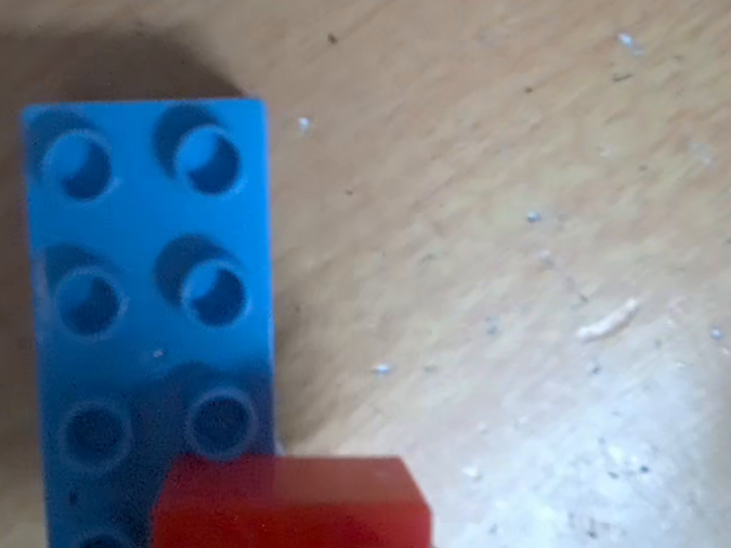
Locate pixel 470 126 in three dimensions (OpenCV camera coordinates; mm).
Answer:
(16, -22, 117)

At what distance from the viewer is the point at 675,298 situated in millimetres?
130

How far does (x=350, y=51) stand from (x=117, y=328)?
0.173 feet

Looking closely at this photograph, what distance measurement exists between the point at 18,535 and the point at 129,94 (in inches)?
2.74

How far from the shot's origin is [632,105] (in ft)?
0.398

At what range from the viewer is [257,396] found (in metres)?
0.097

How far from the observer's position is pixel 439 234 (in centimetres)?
12.0

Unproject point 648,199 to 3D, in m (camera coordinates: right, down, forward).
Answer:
(0.045, -0.012, 0.125)

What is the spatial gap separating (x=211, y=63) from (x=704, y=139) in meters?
0.080

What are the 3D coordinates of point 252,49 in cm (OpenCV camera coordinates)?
(-1.8, -3.3, 10.8)

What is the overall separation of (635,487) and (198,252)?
87mm

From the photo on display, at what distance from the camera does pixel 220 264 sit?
0.091 meters

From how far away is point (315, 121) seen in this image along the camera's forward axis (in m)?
0.112

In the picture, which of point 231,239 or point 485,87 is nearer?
point 231,239

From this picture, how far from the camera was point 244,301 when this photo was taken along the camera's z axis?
3.66 inches

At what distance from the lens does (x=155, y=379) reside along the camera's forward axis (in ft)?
0.308

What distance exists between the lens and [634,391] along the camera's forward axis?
13.2 centimetres
